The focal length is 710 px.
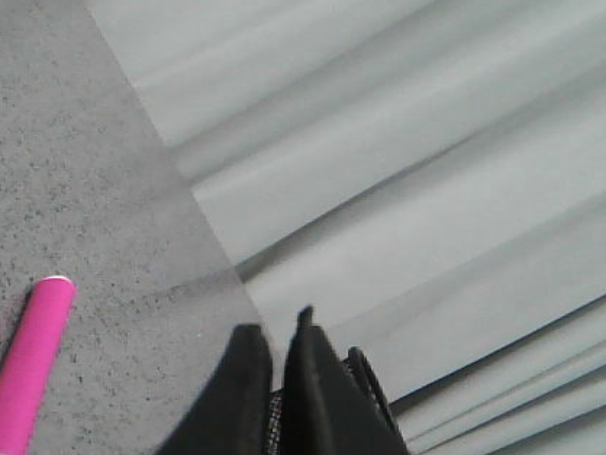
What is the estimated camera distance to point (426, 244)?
69.1cm

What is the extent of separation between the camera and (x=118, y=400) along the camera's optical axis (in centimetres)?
32.5

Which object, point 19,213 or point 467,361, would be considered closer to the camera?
point 19,213

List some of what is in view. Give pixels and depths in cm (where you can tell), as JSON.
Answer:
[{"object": "magenta pen", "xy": [22, 393], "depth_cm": 23.2}, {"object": "bin", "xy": [364, 381]}]

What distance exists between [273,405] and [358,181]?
341mm

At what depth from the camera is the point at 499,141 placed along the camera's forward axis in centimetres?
68.7

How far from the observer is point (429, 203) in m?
0.69

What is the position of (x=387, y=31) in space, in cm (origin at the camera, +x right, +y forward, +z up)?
(7.5, 62.0, 17.3)

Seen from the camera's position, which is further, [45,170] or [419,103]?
[419,103]

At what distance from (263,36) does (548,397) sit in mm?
530

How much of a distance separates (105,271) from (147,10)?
0.988 ft

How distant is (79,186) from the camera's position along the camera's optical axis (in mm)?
386

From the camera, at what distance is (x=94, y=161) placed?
0.43 m

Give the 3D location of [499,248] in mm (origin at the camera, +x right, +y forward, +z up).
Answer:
(187, 692, -19)

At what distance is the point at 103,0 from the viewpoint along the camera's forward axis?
1.919 feet

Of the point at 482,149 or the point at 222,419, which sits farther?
the point at 482,149

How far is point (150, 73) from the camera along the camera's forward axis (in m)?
0.59
